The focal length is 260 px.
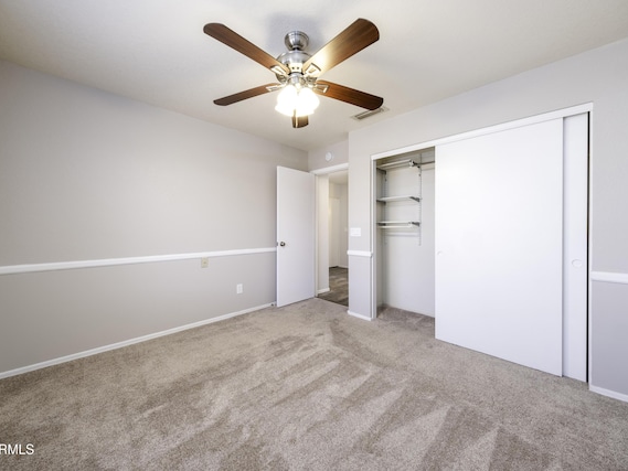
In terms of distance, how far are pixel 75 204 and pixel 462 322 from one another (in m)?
3.80

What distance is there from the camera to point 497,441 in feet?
4.82

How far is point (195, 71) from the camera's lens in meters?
2.11

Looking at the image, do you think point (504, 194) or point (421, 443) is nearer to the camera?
point (421, 443)

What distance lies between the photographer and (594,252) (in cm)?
193

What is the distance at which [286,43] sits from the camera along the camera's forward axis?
1.72 metres

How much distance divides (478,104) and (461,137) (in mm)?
300

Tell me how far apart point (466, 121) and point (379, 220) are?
1.62 meters

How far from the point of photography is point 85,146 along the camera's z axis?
232 cm

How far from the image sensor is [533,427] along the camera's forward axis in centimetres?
158

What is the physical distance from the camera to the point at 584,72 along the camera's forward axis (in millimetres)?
1964

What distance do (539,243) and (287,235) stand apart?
2.82 metres

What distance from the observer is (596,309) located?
1922 millimetres

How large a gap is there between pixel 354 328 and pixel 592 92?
2857mm

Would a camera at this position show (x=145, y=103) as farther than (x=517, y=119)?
Yes

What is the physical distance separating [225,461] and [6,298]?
2179mm

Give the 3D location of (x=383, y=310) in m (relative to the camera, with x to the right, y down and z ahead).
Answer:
(0.98, 1.06, 3.71)

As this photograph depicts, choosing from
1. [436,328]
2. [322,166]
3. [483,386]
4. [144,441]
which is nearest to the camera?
[144,441]

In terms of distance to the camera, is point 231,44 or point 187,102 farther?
point 187,102

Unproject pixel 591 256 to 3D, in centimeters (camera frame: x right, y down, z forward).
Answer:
(202, 15, 195)

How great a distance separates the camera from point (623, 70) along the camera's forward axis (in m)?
1.84

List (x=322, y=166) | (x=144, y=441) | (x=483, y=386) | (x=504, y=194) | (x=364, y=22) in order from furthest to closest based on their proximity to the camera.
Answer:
(x=322, y=166) → (x=504, y=194) → (x=483, y=386) → (x=144, y=441) → (x=364, y=22)

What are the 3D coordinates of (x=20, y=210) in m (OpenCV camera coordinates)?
(-2.36, -0.20, 2.03)
